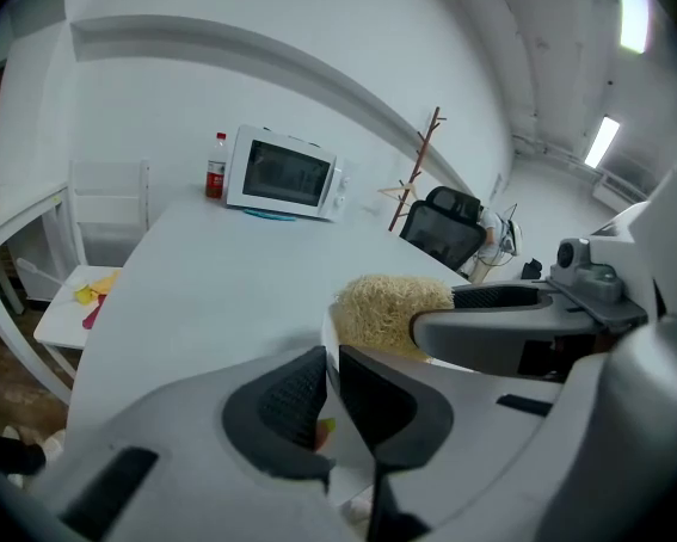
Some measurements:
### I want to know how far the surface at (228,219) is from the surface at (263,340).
around 15.1 inches

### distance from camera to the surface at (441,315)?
around 3.6 inches

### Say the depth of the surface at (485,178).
around 82.9 inches

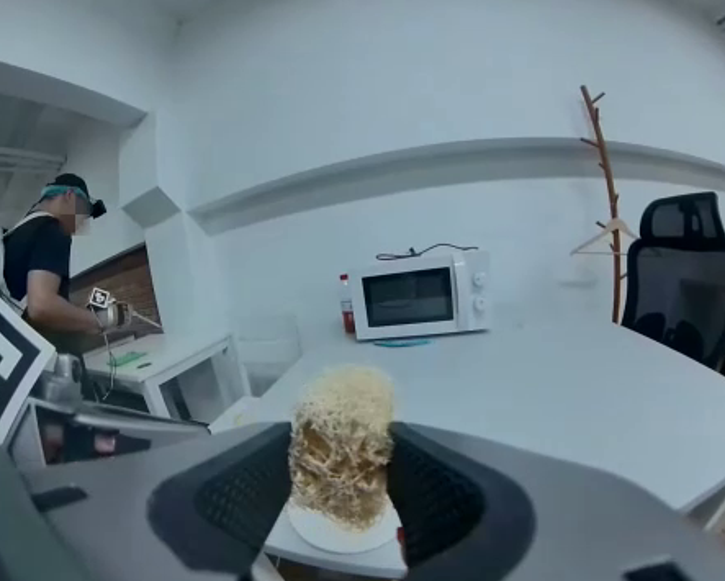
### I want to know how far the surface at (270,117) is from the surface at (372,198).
around 26.6 inches

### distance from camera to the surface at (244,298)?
around 53.7 inches

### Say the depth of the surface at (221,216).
around 52.0 inches

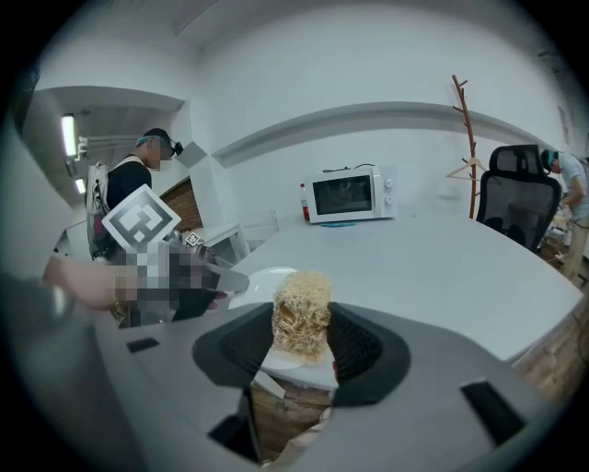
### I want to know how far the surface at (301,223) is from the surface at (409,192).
around 34.8 inches

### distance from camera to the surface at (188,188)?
around 62.5 inches

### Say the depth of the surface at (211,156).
around 44.9 inches

